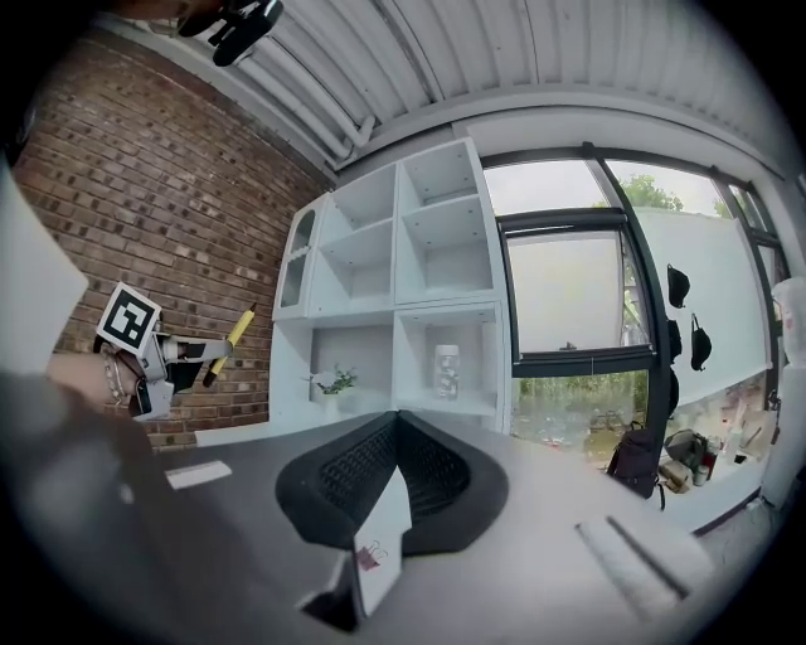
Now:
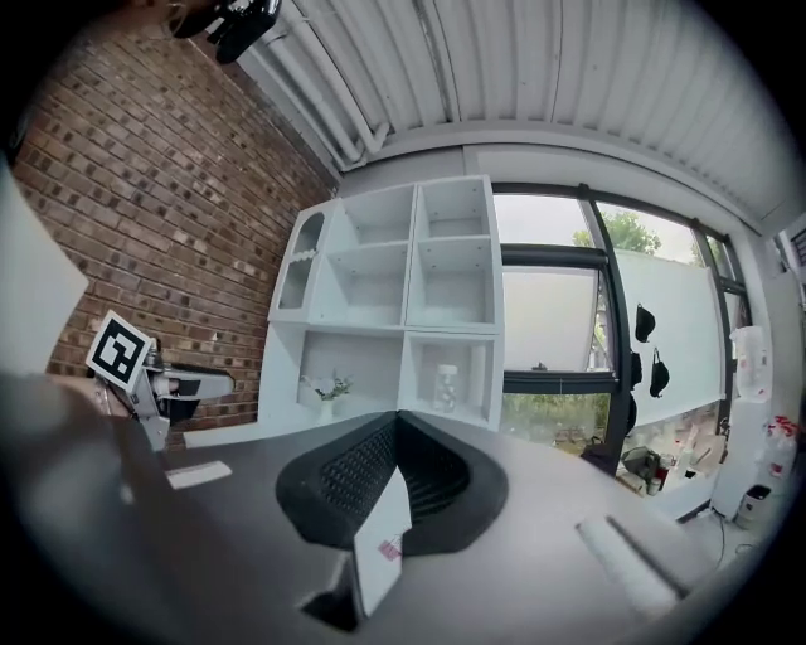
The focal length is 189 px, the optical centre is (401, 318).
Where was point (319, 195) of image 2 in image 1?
[314, 196]
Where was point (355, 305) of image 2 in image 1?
[356, 297]
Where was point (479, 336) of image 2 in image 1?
[475, 306]
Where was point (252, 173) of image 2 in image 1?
[244, 184]
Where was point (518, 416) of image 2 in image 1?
[551, 404]
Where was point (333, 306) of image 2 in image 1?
[330, 299]
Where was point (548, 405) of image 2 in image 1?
[583, 389]
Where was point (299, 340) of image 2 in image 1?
[306, 338]
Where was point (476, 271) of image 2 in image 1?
[475, 241]
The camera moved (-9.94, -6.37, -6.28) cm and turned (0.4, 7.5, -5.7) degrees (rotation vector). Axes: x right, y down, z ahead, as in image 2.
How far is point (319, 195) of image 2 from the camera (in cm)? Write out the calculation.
Same point in image 1: (314, 196)
Lens distortion: too large to triangulate
Depth: about 121.2 cm
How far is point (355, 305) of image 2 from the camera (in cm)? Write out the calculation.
Same point in image 1: (356, 297)
Lens distortion: small
Corrected for the turn = (356, 297) rotated by (-0.4, -7.5, 5.7) degrees = (331, 292)
Parallax in x = 331 - 355 = -24 px
Pixels from centre = 331 - 401 = -70 px
Depth = (focal length * move right - pixels from centre * move ahead) / parallax = (189 * (-9.94) - (-70) * (-6.28)) / (-24) = (-1878.66 - 439.6) / (-24) = -2318.26 / (-24) = 96.6 cm
